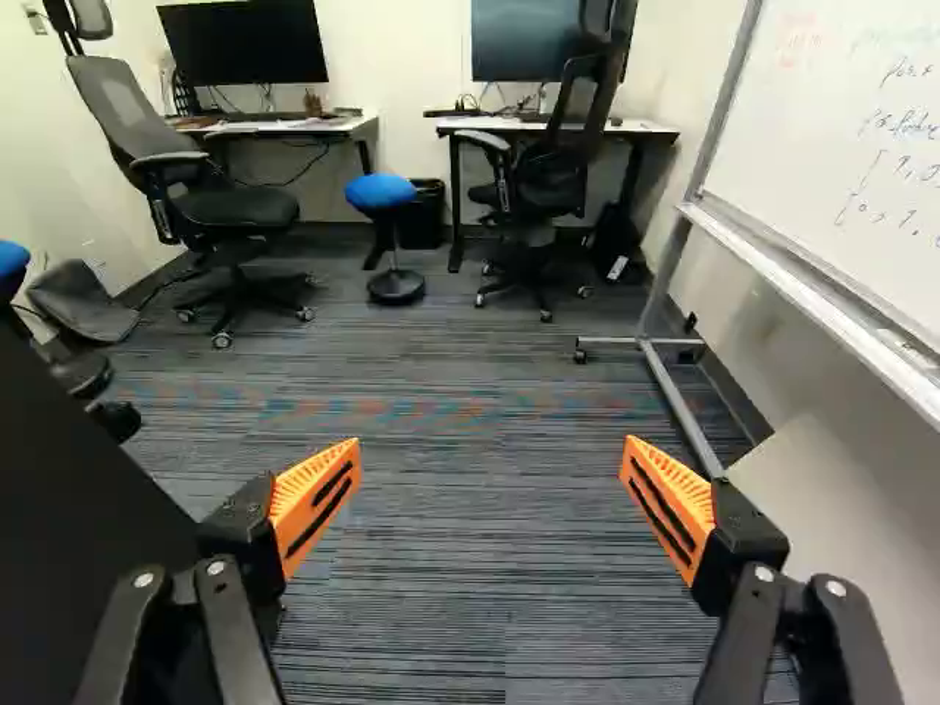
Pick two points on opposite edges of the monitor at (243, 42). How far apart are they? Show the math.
Real size ≈ 78.9 cm
Endpoints: (169, 44), (318, 40)
Size in the image = √((318 − 169)² + (44 − 40)²) = 149 px
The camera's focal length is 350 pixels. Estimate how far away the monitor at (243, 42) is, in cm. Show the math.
Depth = focal length × real size ÷ size in the image = 350 × 78.9 ÷ 149 = 185.3 cm
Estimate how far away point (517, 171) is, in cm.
145.9
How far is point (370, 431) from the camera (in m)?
1.26
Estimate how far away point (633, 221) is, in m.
2.29
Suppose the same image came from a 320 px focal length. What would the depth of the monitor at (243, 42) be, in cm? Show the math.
Depth = focal length × real size ÷ size in the image = 320 × 78.9 ÷ 149 = 169.4 cm
